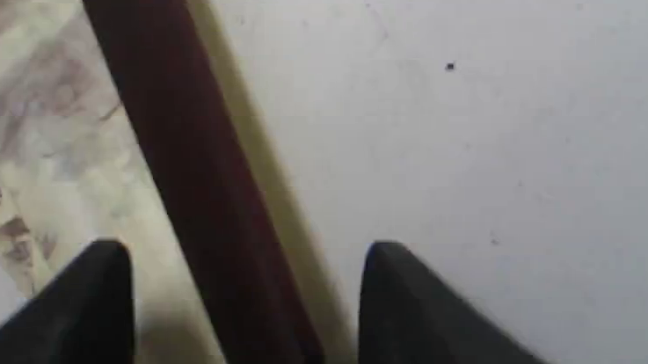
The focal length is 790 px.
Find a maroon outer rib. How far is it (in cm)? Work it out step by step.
Pixel: (164, 79)
Edges: (148, 165), (234, 132)
Size in the image = sqrt((234 - 148)**2 + (165 - 132)**2) = 92 px
True size ~ 1.7 cm
Depth = focal length * true size / size in the image = 790 * 1.7 / 92 = 14.6 cm
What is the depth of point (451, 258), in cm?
11.7
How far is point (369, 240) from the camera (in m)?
0.127
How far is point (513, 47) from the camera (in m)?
0.113
